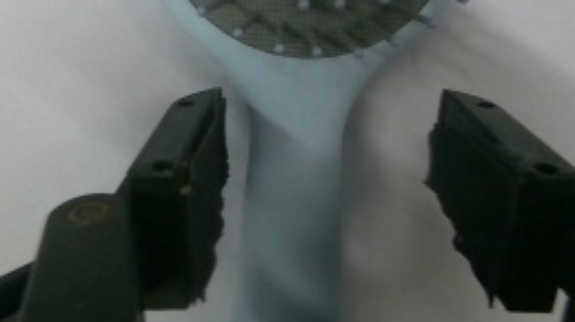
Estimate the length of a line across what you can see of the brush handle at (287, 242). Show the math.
Physical span ≈ 1.9 cm
Edges: (243, 239), (340, 246)
Apparent span = √((340 - 243)² + (246 - 239)²) = 97 px
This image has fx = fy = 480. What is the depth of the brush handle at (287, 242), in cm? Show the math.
Depth = focal length · physical span / apparent span = 480 · 1.9 / 97 = 9.4 cm
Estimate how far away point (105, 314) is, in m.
0.050
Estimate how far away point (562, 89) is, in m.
0.126
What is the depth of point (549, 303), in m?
0.073
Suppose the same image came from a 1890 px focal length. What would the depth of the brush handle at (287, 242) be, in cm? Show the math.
Depth = focal length · physical span / apparent span = 1890 · 1.9 / 97 = 37.0 cm
